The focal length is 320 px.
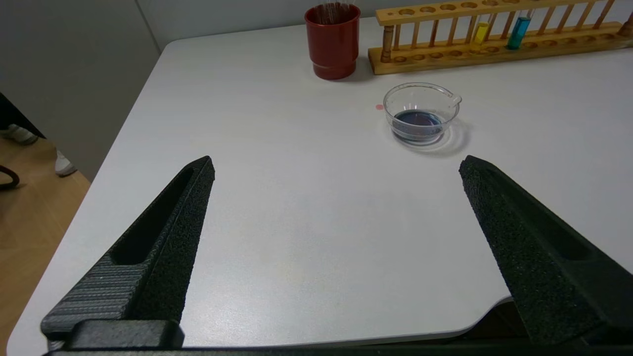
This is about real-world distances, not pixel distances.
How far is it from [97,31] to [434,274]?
2.534 feet

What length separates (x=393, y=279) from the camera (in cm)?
28.2

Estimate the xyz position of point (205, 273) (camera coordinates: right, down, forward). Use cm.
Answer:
(-10.3, 9.3, 30.3)

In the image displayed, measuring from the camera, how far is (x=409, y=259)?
29.3 centimetres

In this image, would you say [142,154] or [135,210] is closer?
[135,210]

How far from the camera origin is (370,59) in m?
0.52

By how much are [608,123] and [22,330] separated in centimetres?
65.4

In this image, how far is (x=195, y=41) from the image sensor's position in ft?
2.10

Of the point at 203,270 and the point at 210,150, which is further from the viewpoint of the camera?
the point at 210,150

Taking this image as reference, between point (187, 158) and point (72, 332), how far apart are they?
37.7cm

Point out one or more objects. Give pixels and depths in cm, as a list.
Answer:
- dish (419, 85): 41.2 cm

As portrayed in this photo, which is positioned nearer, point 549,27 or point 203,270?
point 203,270

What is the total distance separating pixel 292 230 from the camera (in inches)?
12.85

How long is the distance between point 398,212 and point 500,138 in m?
0.17

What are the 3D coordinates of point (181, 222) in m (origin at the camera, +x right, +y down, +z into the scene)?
(-0.038, 0.013, 0.092)

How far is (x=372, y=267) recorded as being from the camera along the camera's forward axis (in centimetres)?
29.1

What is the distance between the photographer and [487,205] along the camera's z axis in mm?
105

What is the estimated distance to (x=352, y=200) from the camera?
34.4 centimetres
